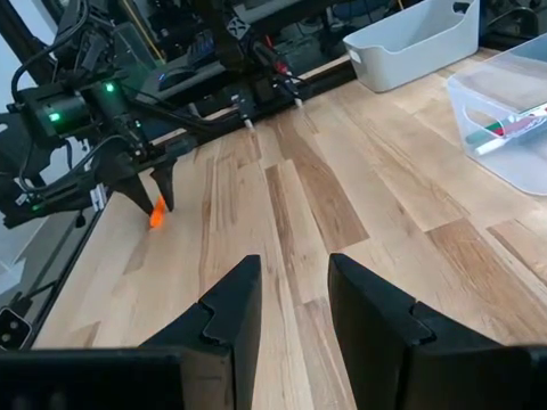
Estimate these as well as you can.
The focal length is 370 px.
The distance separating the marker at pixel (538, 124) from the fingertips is 15.4 in.
